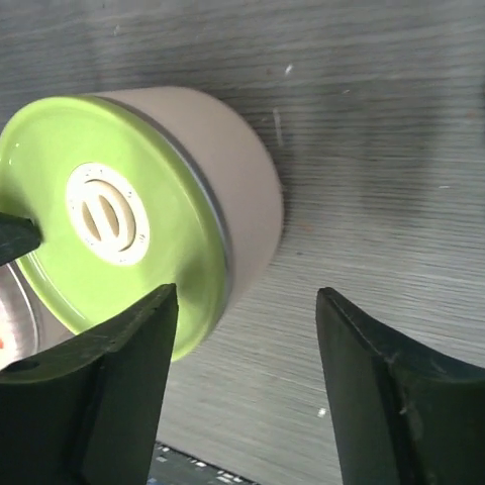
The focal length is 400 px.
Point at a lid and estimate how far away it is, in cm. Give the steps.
Position in the image: (122, 214)
Opposite edges: (31, 104), (189, 351)
Apparent size = sqrt((189 - 31)**2 + (351 - 104)**2) = 293 px
Real size ~ 11.0 cm
Depth = focal length * real size / apparent size = 400 * 11.0 / 293 = 15.0 cm
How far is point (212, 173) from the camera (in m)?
0.145
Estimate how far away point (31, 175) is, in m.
0.163
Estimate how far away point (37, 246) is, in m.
0.180
